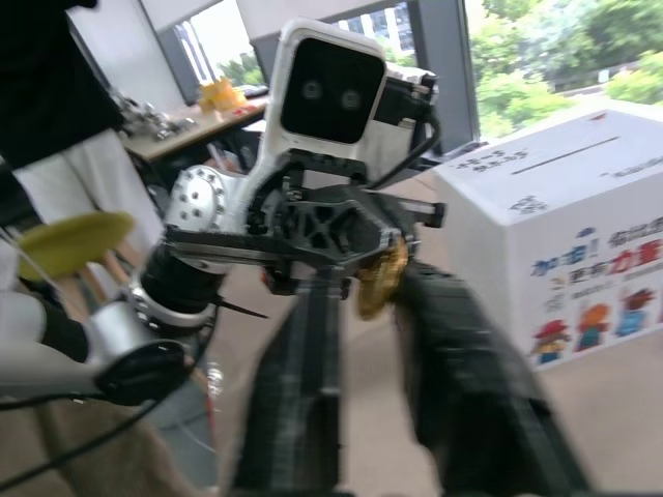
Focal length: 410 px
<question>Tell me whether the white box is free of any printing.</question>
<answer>No, it has printing on it.</answer>
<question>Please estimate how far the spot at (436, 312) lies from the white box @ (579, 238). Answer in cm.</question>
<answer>About 28.3 centimeters.</answer>
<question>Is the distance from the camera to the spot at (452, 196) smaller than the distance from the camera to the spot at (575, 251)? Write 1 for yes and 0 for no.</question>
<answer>0</answer>
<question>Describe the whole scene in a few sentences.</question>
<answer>A white and black robot arm reaches over a light-coloured tabletop, with a small golden-brown object by its gripper and blurry dark gripper fingers in the foreground. A white box printed with Chinese text and colourful cartoon figures stands on the right. Behind them are a cluttered table, a yellow-green seat, a partly visible person and windows looking out on greenery.</answer>
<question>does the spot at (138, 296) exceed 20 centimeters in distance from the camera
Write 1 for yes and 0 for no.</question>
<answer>1</answer>
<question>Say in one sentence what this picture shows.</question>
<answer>It shows a robot arm with a gripper over a table beside a printed white box, in a room with large windows.</answer>
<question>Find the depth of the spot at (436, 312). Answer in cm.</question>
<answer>It's roughly 7.8 centimeters from the lens.</answer>
